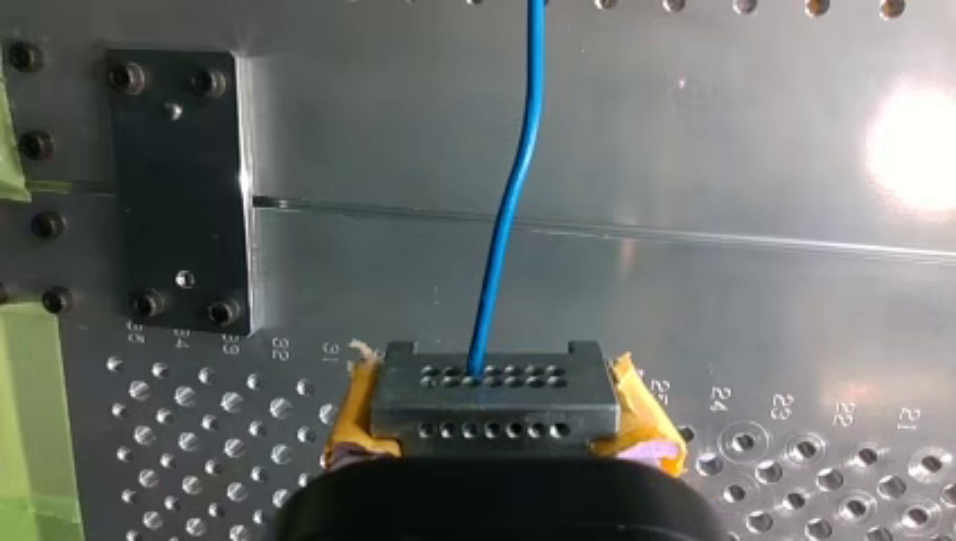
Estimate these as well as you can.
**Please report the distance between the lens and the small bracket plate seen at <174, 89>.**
23.1 centimeters

